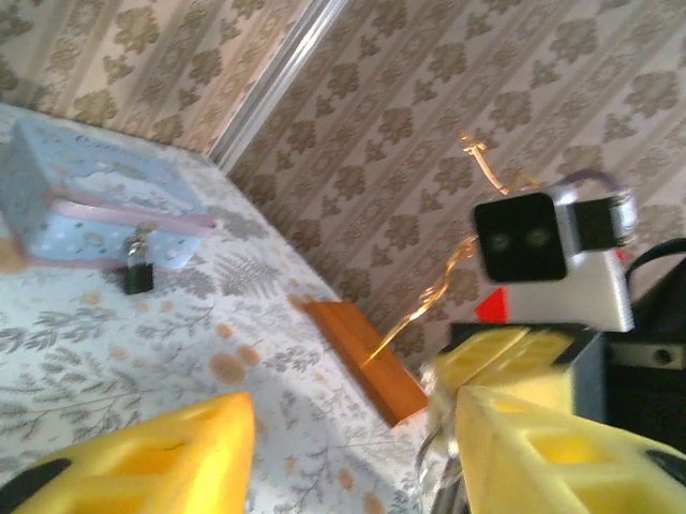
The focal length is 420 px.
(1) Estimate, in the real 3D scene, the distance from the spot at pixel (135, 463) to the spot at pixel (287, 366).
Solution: 43.5cm.
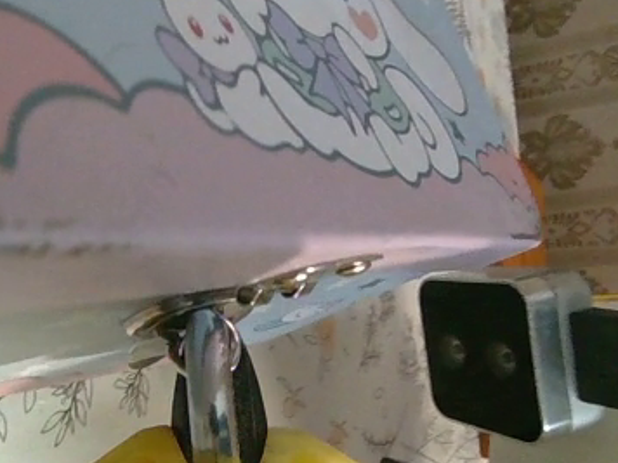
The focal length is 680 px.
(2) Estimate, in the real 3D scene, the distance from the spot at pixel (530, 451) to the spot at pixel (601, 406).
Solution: 3.1cm.
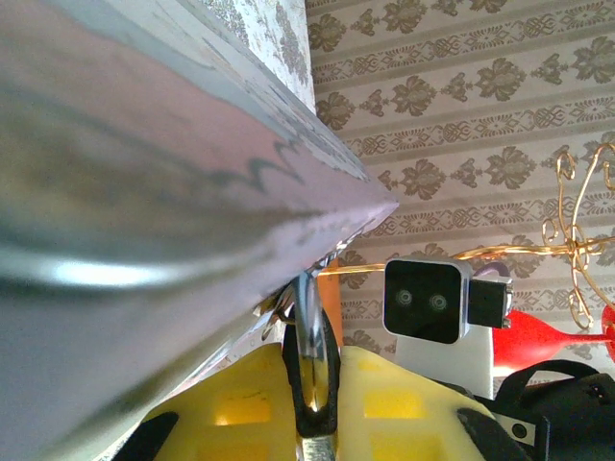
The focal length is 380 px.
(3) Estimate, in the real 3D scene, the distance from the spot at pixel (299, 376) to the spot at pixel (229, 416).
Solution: 1.7cm.
